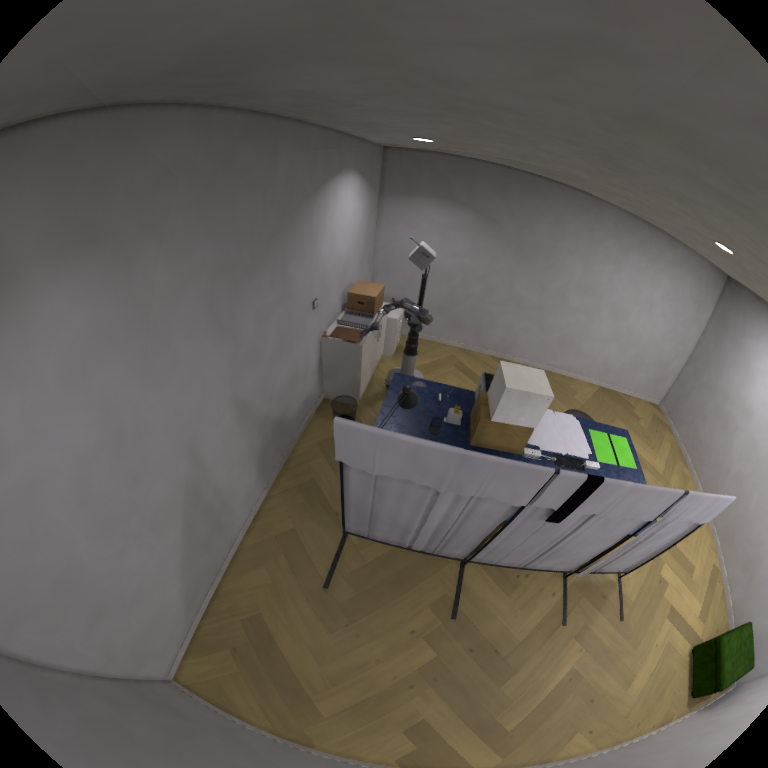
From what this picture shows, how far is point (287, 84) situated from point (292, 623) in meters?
2.909

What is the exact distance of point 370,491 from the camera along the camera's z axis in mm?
1613

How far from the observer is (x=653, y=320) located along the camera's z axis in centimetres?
318.1

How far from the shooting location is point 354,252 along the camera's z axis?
3150 millimetres

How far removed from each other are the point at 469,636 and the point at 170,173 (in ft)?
10.192

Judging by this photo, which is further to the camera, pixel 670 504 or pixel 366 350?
pixel 366 350

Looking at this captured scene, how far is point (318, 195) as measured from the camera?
1970mm

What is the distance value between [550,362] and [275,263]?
4095 millimetres

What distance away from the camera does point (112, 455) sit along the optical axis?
32.79 inches

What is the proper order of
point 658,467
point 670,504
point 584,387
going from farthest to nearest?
point 584,387
point 658,467
point 670,504

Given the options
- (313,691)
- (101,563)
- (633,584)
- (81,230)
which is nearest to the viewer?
(81,230)

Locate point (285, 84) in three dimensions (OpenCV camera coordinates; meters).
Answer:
(-0.357, -1.084, 0.662)

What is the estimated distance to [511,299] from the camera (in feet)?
12.411

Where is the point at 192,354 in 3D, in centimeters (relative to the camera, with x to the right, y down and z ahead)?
(-92.0, -14.2, 124.5)

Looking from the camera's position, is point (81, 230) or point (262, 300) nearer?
point (81, 230)

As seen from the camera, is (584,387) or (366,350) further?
(584,387)

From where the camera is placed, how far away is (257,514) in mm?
2196

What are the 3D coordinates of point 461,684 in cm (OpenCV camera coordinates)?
(52.9, 205.1, 127.6)

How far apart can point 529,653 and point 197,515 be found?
2510 mm

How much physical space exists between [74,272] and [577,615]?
3.579 m

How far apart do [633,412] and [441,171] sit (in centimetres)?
454.0

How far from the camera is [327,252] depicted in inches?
97.22

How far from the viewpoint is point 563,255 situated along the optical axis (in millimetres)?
3186
